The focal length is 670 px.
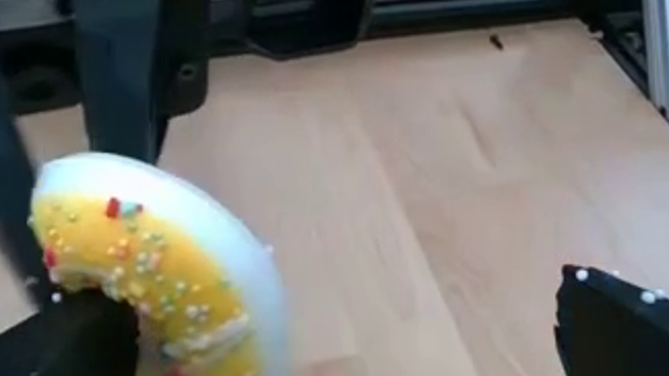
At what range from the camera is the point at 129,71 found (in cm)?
12.8

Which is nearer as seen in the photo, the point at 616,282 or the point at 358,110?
the point at 616,282

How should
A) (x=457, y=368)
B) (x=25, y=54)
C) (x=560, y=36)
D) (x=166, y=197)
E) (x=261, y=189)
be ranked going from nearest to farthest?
(x=166, y=197), (x=25, y=54), (x=457, y=368), (x=261, y=189), (x=560, y=36)

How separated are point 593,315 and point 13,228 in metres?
0.091

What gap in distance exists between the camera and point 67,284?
0.315 ft

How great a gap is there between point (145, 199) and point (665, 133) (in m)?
0.411

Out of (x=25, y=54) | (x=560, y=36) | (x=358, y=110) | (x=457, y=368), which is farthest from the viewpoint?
(x=560, y=36)

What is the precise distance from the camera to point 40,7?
14.8 cm

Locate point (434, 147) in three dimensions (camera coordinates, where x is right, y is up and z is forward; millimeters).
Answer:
(58, 24, 397)

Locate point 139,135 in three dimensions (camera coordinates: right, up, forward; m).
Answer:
(-0.037, 0.010, 0.123)

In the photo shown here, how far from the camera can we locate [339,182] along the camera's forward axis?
37.1 cm

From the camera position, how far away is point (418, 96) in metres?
0.425

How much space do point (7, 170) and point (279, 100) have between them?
301 millimetres

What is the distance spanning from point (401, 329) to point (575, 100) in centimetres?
21.3

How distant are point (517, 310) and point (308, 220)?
11.2 centimetres

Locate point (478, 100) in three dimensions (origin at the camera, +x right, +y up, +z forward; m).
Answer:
(0.090, 0.056, 0.430)

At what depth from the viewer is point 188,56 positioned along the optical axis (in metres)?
0.158

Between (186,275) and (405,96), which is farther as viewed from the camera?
(405,96)

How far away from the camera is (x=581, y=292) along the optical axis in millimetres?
101

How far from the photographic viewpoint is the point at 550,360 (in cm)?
31.6

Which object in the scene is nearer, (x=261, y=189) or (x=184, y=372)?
(x=184, y=372)

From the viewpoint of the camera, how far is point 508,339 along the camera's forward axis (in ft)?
1.051

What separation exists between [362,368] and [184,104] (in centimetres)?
17.5
